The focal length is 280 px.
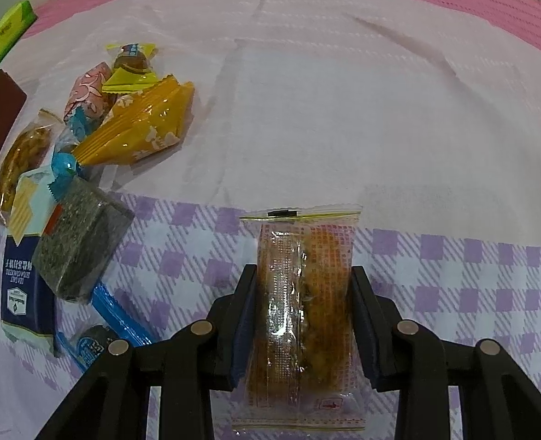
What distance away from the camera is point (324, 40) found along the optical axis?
0.171 meters

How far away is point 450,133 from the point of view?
14.2 centimetres

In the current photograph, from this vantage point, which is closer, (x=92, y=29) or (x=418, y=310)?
(x=418, y=310)

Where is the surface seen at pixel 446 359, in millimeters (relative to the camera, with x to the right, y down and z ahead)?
(48, 41, 61)

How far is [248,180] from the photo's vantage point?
0.476 feet

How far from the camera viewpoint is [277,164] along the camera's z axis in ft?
0.480

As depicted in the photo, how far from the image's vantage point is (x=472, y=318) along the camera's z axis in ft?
0.370

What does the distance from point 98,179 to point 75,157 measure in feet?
0.071

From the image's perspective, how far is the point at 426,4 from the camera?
184 mm

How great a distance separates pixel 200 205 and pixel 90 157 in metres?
0.078

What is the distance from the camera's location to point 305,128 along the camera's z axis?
0.151 m

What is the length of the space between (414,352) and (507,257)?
0.366 feet

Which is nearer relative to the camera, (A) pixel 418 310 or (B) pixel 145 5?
(A) pixel 418 310

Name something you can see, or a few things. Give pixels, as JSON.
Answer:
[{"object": "clear snack packet", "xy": [302, 313]}]

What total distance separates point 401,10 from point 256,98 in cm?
16.6

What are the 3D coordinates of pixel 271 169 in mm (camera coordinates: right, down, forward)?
(0, -26, 146)

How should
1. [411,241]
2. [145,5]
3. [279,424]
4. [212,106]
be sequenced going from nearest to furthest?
[279,424] < [411,241] < [212,106] < [145,5]

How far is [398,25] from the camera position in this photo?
0.571ft
